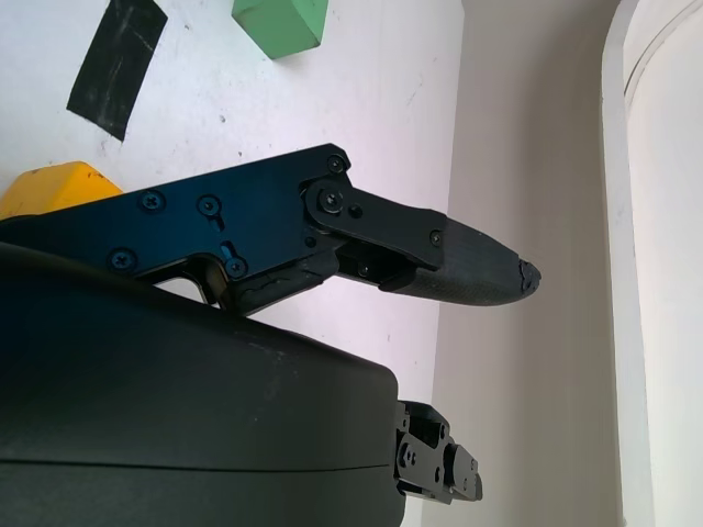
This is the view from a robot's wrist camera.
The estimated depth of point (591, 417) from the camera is 0.70 m.
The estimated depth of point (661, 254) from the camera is 0.80 m.
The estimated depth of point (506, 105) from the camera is 0.99 m.
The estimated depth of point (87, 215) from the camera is 0.07 m.
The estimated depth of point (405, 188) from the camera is 0.59 m.
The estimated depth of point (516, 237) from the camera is 0.90 m.
